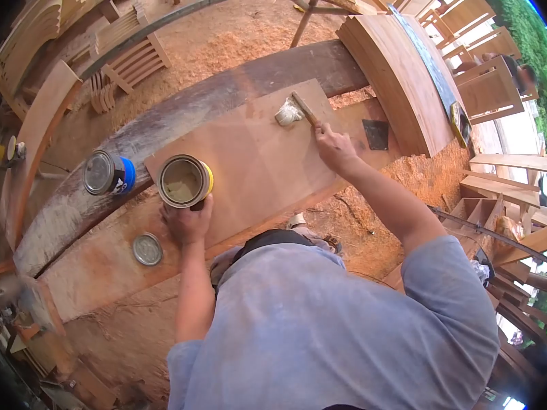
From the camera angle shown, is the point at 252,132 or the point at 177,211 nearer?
the point at 177,211

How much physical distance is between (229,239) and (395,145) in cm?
59.5

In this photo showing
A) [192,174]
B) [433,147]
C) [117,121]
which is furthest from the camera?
[117,121]

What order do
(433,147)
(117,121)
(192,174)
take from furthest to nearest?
(117,121) → (433,147) → (192,174)

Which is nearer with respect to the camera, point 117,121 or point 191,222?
point 191,222

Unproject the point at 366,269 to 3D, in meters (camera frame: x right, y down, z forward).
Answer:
(0.707, 0.492, 1.434)

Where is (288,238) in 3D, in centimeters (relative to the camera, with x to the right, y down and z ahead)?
(3.9, 8.9, 55.1)

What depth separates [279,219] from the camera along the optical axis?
0.556 m

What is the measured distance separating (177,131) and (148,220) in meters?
0.246

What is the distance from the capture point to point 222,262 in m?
0.670

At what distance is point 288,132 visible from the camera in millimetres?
529

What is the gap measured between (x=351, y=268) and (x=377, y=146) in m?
1.120

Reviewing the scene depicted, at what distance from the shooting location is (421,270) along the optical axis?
230 mm

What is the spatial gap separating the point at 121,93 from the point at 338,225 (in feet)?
6.144

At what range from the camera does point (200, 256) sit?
0.449m

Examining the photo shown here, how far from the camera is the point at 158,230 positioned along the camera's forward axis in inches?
19.45

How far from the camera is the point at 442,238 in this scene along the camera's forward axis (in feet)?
0.774

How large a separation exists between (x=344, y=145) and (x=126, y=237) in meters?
0.622

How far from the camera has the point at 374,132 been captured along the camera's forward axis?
1.888 feet

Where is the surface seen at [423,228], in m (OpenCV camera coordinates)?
(0.247, 0.040, 0.280)

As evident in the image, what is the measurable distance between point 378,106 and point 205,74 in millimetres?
1186

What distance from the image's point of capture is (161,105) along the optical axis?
470 millimetres
